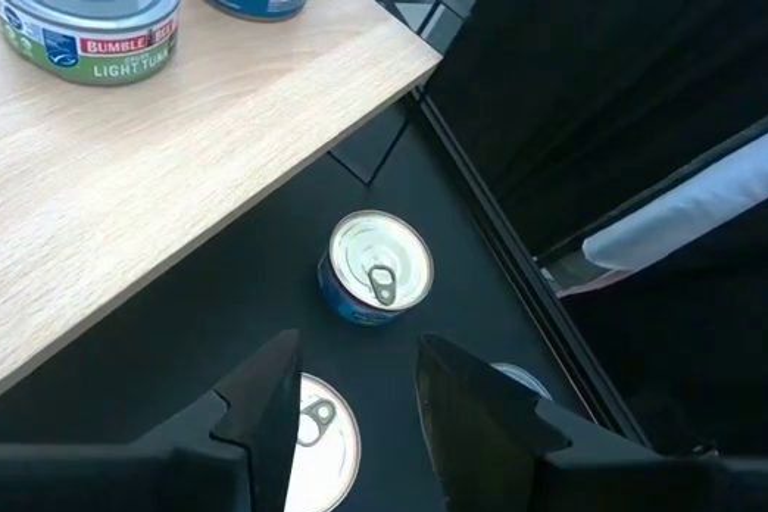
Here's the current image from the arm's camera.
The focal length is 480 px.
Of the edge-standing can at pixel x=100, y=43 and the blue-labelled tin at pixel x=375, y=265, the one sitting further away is the blue-labelled tin.
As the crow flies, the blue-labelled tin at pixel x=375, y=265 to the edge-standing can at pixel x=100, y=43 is 229 mm.
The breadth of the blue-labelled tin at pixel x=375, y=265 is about 89 mm.
